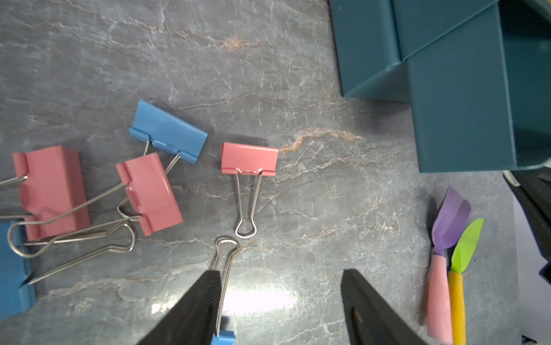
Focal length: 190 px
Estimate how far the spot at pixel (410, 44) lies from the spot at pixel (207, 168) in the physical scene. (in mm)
206 millimeters
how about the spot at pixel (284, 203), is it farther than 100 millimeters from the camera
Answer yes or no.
yes
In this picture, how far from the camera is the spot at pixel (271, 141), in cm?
20.2 centimeters
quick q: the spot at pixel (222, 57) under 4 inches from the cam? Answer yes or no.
no
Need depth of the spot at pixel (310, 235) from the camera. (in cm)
21.1 centimeters
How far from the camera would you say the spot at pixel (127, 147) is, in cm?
15.0 centimeters
